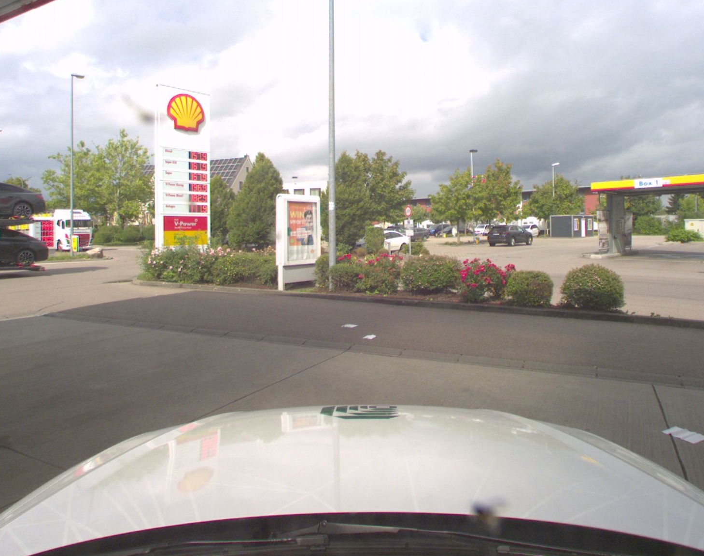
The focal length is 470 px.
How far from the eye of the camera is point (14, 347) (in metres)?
6.97

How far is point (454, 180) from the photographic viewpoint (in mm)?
37527

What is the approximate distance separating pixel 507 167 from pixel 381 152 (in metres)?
14.8

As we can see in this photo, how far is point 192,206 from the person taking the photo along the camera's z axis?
17.8 meters

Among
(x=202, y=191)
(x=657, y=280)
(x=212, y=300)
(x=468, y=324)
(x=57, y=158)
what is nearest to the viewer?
(x=468, y=324)

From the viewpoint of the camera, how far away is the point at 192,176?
17663 mm

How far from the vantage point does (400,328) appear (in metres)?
7.47

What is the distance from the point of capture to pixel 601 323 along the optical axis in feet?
24.9

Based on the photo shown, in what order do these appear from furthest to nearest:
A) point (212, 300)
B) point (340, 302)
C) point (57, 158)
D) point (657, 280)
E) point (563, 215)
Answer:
point (57, 158) > point (563, 215) > point (657, 280) > point (212, 300) > point (340, 302)

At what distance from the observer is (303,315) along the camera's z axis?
29.5 ft

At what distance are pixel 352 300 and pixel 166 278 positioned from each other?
7707 mm

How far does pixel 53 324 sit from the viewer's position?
882 cm

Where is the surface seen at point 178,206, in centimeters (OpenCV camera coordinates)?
(-646, -267, 1731)

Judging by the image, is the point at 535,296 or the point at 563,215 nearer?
the point at 535,296

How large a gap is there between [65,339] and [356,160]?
25.9 m

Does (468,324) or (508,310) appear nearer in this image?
(468,324)

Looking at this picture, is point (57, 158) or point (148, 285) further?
point (57, 158)

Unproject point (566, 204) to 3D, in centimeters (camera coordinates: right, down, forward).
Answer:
(2468, -836, 5316)

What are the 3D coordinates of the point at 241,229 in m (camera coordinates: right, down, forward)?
(-7.72, -3.41, 32.71)

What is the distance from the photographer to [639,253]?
85.2 ft

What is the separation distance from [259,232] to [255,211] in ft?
4.74

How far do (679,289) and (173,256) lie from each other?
14667 millimetres

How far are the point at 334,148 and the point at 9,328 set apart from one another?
7.89m
